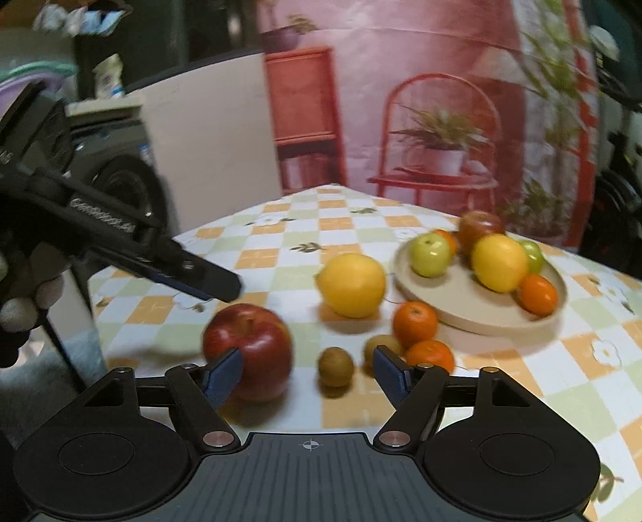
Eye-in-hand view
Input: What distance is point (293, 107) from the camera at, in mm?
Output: 800
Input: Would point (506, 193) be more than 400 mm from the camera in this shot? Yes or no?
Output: yes
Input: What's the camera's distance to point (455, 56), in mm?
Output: 642
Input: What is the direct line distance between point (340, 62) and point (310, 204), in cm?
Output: 51.4
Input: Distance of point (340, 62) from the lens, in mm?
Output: 711
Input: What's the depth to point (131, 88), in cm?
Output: 105.2
